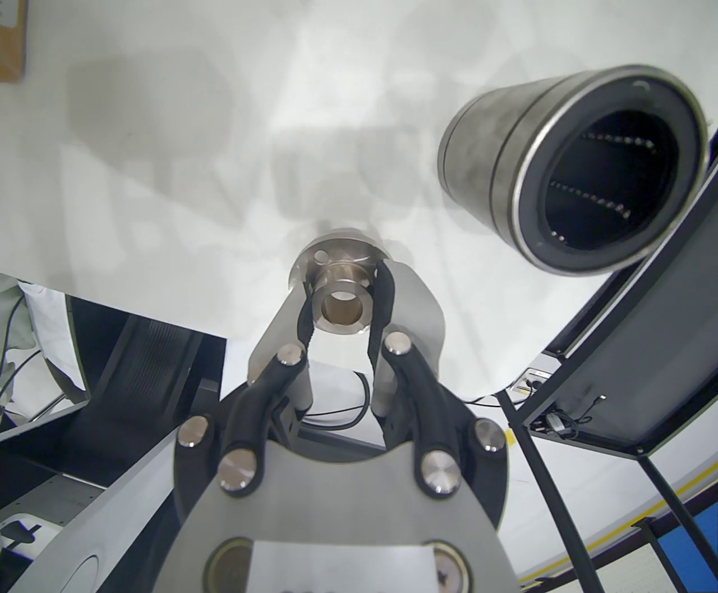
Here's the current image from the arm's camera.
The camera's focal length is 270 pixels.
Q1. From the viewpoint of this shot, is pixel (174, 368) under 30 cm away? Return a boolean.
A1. False

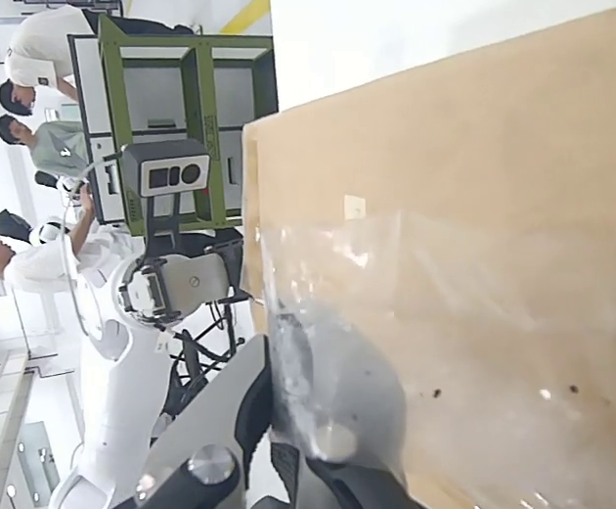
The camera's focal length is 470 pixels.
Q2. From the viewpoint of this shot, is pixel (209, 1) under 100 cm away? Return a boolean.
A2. False

